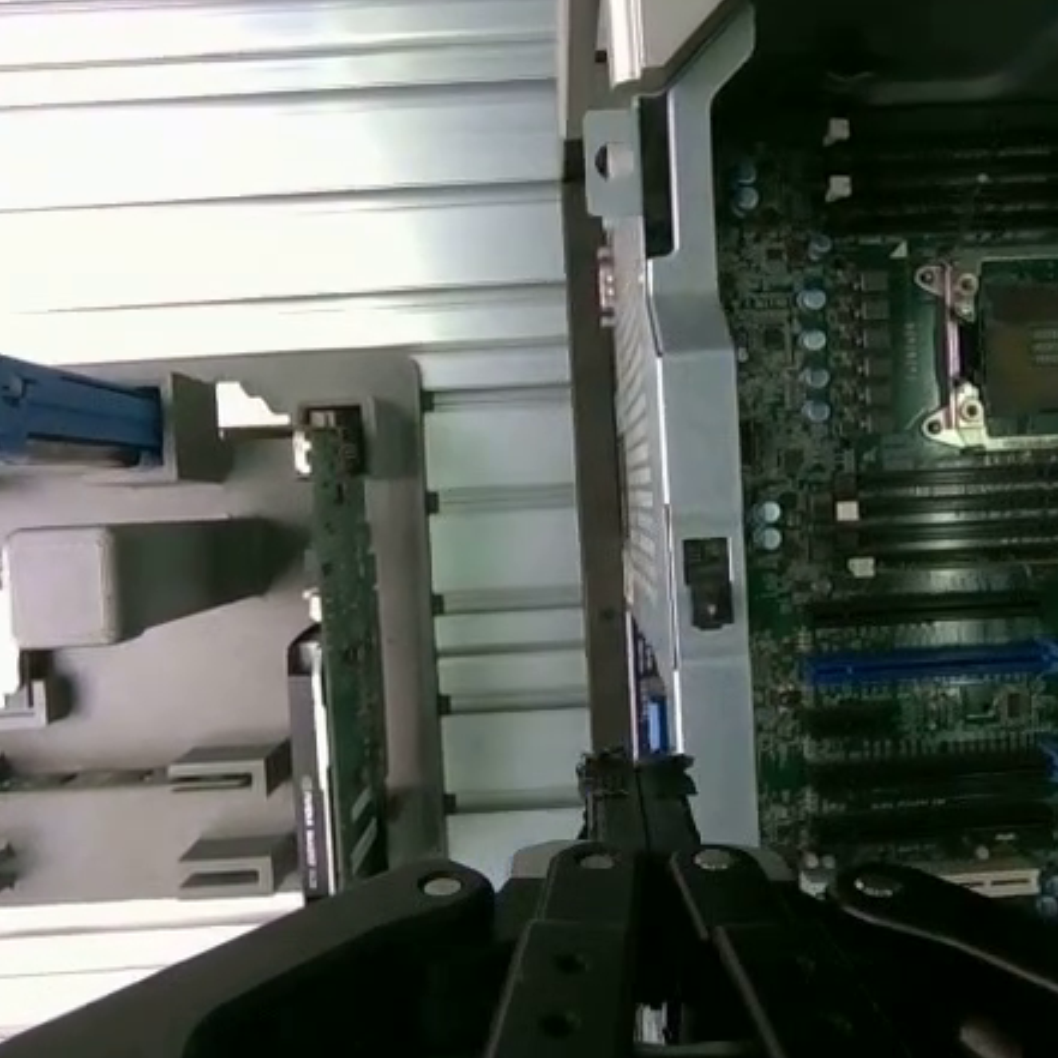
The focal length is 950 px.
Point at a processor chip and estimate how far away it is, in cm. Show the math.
Position in the image: (1056, 341)
Endpoints: (1055, 284), (1055, 413)
Span in pixels = 413 - 284 = 129 px
Actual span ~ 4.8 cm
Distance from the camera = focal length * actual span / span in pixels = 950 * 4.8 / 129 = 35.3 cm
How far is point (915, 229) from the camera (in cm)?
34.8
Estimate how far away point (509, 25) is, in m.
0.363
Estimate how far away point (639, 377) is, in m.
0.245
